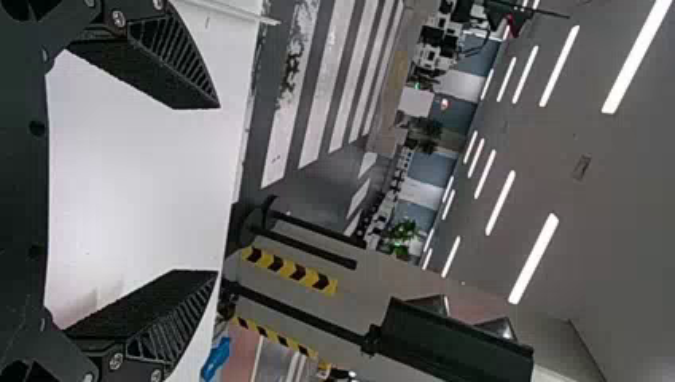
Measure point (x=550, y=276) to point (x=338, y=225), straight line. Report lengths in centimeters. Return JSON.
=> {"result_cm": 384}
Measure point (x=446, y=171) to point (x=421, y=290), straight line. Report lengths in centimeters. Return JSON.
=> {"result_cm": 1291}
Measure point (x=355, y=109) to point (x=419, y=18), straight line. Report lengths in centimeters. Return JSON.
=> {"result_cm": 332}
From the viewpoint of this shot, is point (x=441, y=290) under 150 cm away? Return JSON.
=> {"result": false}
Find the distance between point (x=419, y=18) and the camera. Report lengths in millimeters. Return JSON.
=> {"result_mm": 6791}
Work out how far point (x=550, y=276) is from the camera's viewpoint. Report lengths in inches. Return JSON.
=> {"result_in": 138}
